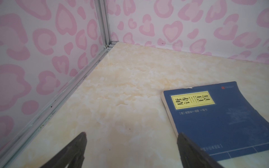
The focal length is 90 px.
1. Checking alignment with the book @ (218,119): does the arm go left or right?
Confirmed: right.
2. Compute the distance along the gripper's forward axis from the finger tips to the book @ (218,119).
2.9 in ahead.
